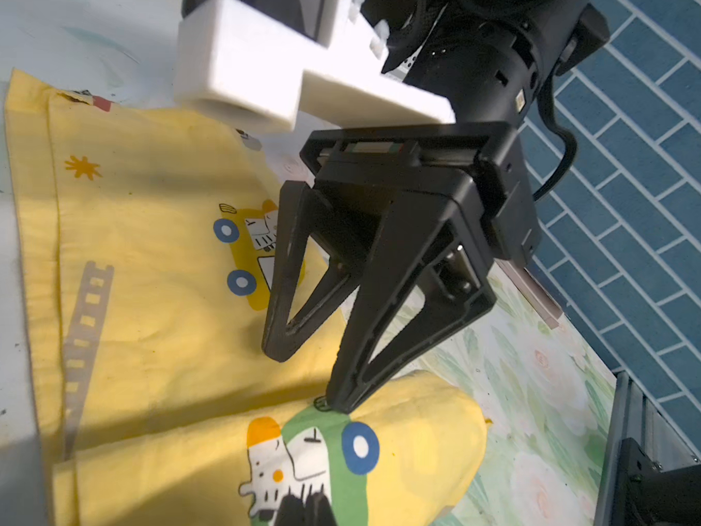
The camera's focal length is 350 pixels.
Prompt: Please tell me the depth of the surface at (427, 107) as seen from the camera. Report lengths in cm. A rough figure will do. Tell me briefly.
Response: Close to 13 cm.

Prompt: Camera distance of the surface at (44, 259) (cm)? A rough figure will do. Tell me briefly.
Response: Maybe 15 cm.

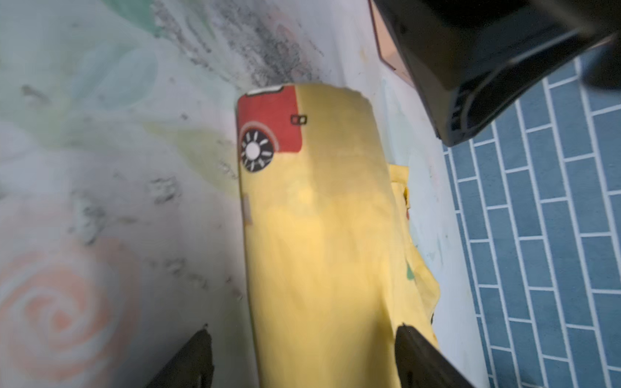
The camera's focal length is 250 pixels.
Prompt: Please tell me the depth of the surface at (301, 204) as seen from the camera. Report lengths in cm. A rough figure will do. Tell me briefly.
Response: Close to 11 cm.

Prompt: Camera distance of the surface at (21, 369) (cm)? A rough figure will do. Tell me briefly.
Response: Maybe 6 cm.

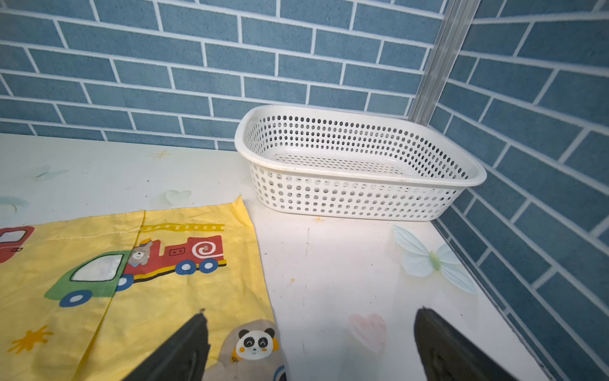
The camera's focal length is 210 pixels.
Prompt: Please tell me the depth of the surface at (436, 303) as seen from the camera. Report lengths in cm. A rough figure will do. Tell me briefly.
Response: Close to 24 cm.

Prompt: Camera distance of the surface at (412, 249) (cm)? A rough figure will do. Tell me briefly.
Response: Maybe 29 cm.

